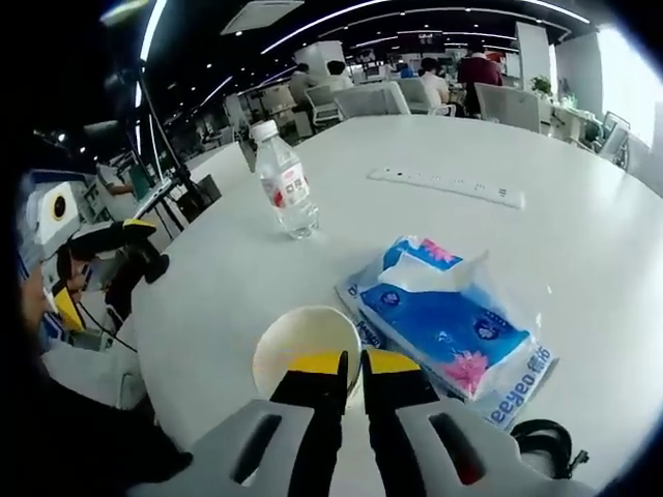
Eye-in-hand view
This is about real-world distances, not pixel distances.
As the crow flies, point (488,188) to point (398,181) is 176 millimeters.
The camera sees point (392,356) at a depth of 95 millimeters.
The Euclidean distance from point (251,313) to point (392,356) measures 227 millimeters.
Looking through the camera, point (260,82) is about 3741 millimeters away.
